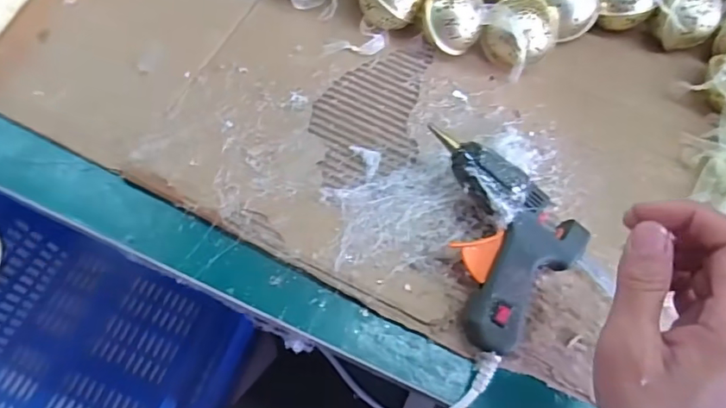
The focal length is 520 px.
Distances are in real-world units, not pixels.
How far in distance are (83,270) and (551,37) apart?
1002 millimetres

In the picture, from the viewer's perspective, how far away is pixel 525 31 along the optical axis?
1.350 ft

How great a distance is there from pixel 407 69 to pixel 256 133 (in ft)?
0.471

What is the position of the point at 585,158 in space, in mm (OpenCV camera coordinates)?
(180, -37, 425)

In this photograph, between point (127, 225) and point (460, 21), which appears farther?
point (460, 21)

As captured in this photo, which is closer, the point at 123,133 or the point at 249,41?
the point at 123,133

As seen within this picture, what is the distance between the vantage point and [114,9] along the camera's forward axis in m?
0.447

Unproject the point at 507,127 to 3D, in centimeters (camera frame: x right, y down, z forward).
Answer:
(11.7, -6.3, 42.6)

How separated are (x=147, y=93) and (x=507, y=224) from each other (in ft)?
0.984

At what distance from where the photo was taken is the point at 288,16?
45.7 cm

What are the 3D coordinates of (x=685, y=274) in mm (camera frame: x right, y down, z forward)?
(178, 39, 296)

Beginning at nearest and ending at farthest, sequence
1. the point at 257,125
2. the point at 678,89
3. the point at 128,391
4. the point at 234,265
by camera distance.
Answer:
the point at 234,265, the point at 257,125, the point at 678,89, the point at 128,391

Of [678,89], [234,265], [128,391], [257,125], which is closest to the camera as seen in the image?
[234,265]

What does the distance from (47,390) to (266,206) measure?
2.847 feet

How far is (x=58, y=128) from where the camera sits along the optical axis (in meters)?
0.392

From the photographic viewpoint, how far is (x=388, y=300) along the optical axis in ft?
1.191

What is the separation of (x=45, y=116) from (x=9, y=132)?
3.0 centimetres

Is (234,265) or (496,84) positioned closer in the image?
(234,265)

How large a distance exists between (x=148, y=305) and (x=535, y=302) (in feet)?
2.917

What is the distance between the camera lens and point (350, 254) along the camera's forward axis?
36.9 centimetres

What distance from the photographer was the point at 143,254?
0.368 m

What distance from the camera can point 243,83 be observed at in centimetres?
42.5

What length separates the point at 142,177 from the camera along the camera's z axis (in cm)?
37.9
